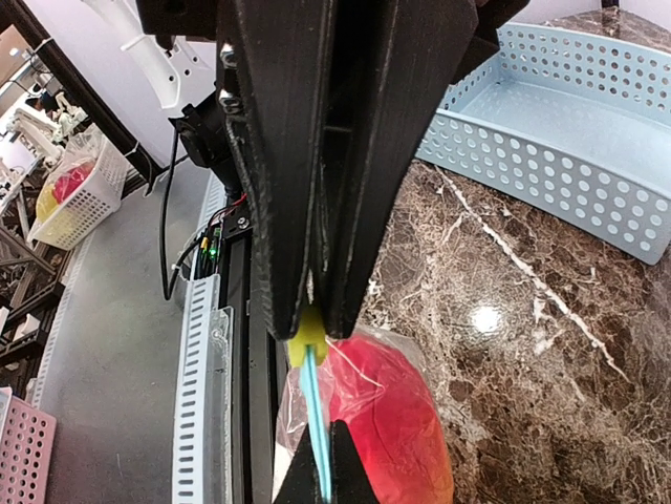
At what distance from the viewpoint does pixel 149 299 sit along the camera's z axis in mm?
426

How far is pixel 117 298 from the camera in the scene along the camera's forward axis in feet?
1.51

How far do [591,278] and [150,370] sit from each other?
1.409ft

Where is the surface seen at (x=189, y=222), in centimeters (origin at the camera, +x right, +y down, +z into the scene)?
(-19.7, -4.4, 49.3)

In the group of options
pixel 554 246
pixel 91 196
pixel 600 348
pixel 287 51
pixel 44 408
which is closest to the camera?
pixel 287 51

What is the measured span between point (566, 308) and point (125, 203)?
2.471 ft

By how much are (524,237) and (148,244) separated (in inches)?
19.81

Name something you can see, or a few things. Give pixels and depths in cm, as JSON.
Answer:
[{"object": "yellow slider", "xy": [305, 342], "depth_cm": 7.6}]

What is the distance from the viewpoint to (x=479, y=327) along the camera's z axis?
24.1 centimetres

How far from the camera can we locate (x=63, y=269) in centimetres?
63.7

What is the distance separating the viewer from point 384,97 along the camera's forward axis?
0.199 feet

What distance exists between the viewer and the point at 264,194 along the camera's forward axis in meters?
0.06

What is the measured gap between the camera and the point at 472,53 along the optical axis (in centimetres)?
8.8

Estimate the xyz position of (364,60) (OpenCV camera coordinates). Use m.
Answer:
(0.008, -0.039, 0.065)

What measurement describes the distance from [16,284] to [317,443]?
3.65 m

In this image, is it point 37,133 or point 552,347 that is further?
point 37,133

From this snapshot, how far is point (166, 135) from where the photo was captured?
0.62 metres

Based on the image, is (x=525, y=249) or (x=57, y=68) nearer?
(x=525, y=249)
